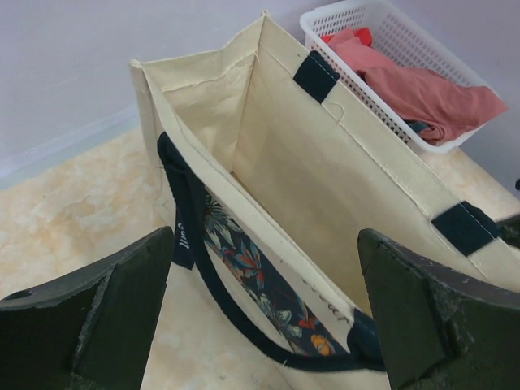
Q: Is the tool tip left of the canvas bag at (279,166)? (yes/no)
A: yes
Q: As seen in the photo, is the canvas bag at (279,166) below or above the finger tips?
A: above
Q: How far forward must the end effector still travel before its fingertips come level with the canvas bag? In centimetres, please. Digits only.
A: 19.4
